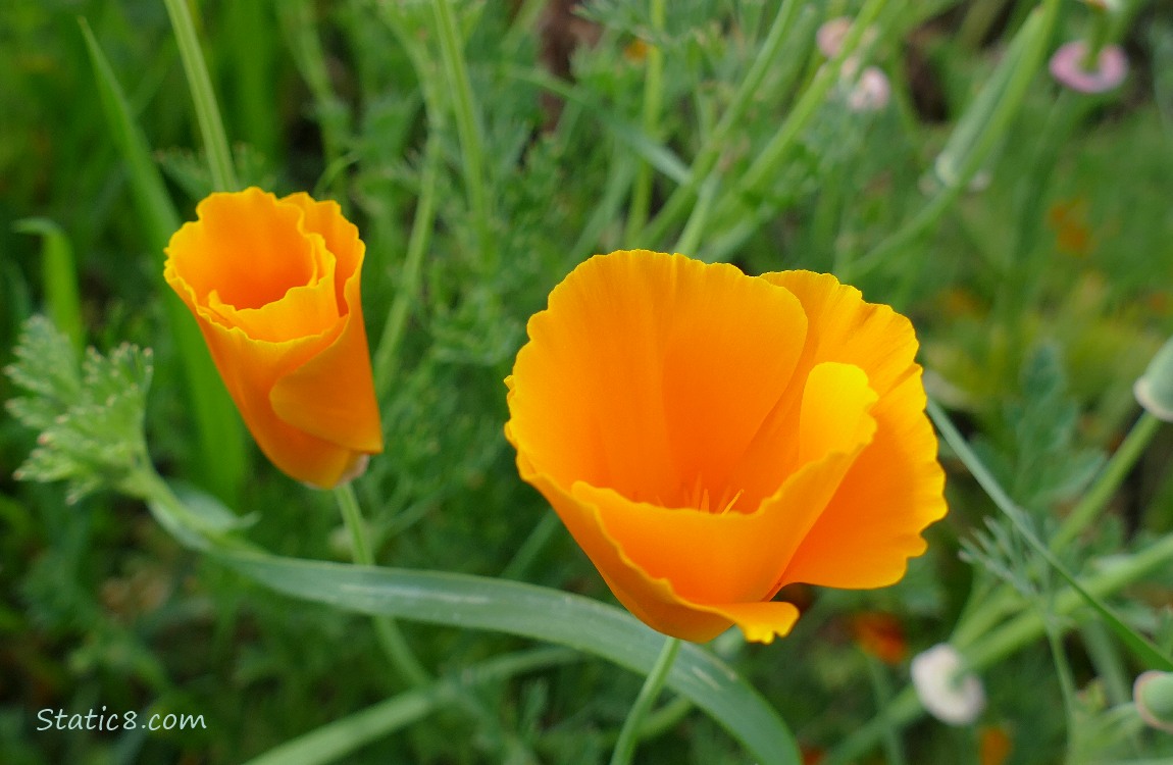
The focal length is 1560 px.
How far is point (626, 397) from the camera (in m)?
0.189
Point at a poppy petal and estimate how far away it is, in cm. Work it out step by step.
Pixel: (894, 452)
Edges: (854, 288), (880, 585)
Size in the image = sqrt((880 - 854)^2 + (585 - 288)^2) = 298 px
Actual size: about 3.5 cm
Distance = focal length * actual size / size in the image = 1560 * 3.5 / 298 = 18.3 cm
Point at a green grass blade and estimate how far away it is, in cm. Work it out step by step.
Pixel: (183, 326)
Edges: (85, 23), (233, 502)
Size in the image = sqrt((233 - 85)^2 + (502 - 23)^2) = 501 px
Actual size: about 8.4 cm
Distance = focal length * actual size / size in the image = 1560 * 8.4 / 501 = 26.2 cm
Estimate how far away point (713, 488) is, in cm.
20.2
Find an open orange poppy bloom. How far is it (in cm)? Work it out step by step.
Pixel: (724, 438)
Edges: (516, 360), (942, 515)
Size in the image = sqrt((942 - 516)^2 + (515 - 360)^2) = 453 px
Actual size: about 5.3 cm
Distance = focal length * actual size / size in the image = 1560 * 5.3 / 453 = 18.3 cm
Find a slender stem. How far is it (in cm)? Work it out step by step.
Pixel: (409, 270)
Edges: (379, 397), (438, 134)
Size in the image = sqrt((438 - 379)^2 + (397 - 134)^2) = 270 px
Actual size: about 4.5 cm
Distance = focal length * actual size / size in the image = 1560 * 4.5 / 270 = 26.0 cm
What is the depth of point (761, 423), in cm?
19.4
